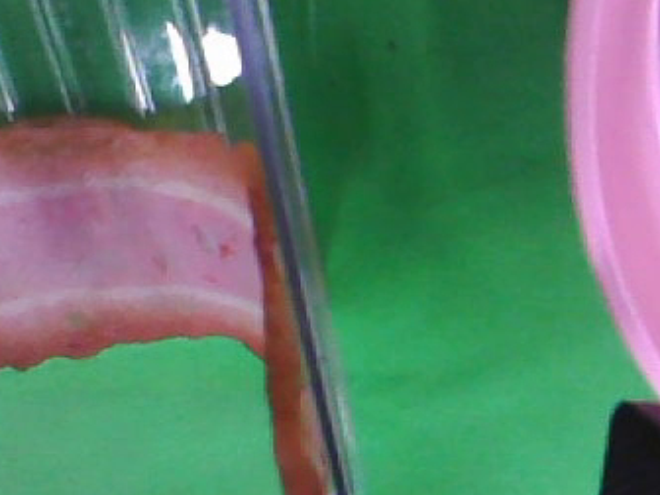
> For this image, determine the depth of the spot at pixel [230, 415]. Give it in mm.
I'd say 194 millimetres.
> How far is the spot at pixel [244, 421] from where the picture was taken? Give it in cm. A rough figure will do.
Around 19 centimetres.
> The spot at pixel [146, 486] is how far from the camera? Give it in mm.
Approximately 205 millimetres.
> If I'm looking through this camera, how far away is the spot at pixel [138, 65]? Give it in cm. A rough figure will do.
Approximately 15 centimetres.
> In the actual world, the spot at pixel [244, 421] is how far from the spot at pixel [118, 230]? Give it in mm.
Close to 51 millimetres.
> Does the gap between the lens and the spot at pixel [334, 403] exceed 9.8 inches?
no
